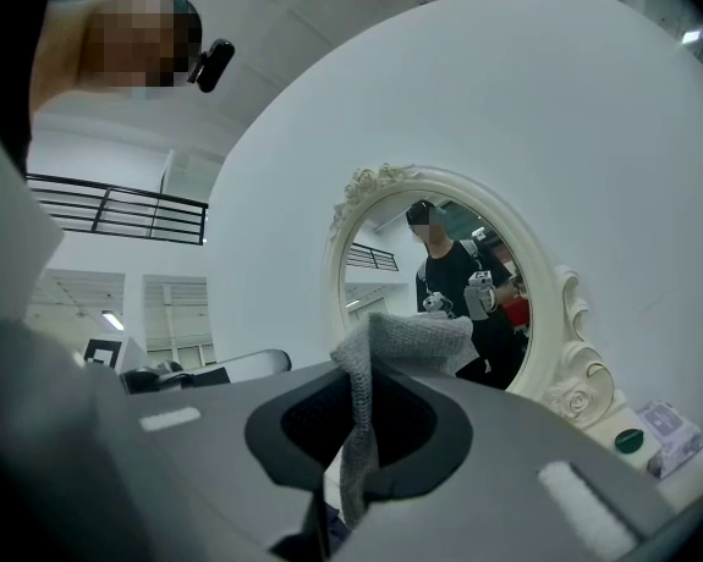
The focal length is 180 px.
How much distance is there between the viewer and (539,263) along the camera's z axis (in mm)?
227

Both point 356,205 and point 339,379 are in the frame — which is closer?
point 339,379

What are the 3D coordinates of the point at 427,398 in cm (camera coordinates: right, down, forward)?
(3.0, 4.9, 6.5)

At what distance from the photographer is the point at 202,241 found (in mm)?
2287

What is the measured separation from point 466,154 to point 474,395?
45.6 centimetres

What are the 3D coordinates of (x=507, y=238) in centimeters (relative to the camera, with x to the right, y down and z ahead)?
(28.7, -7.5, 26.8)

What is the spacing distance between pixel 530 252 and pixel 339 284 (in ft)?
1.56

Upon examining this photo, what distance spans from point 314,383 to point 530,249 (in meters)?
0.37

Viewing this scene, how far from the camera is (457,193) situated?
0.32 meters

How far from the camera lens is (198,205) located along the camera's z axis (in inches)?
93.45

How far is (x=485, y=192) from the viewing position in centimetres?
27.5

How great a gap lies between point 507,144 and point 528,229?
0.20 metres

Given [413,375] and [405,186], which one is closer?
[413,375]

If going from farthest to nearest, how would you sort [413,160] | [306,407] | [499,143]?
1. [413,160]
2. [499,143]
3. [306,407]

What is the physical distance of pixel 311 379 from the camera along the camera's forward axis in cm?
8.2

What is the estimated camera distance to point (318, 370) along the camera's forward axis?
9.0 cm

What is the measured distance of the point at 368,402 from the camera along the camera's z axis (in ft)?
0.31
